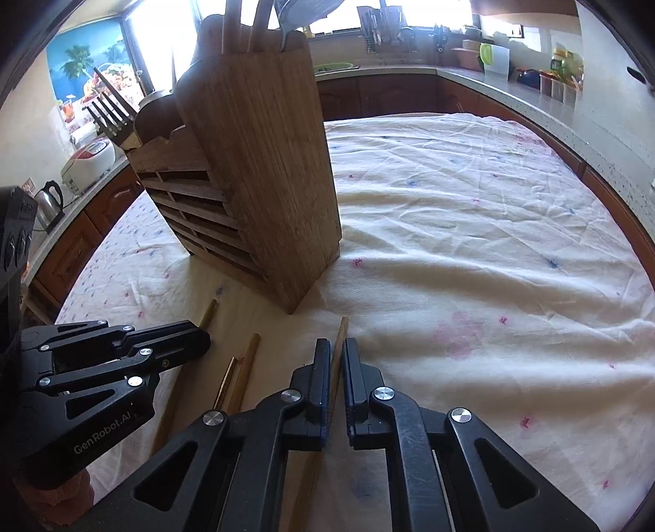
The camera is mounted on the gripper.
- what depth is the surface at 375,204 at
(in cm) Number only.
= 20.2
- Out of the surface at 412,140 and the surface at 367,232, which is closer in?
= surface at 367,232
- What is the distance between the camera and the surface at 521,130? (in cm) Number only.
= 28.6
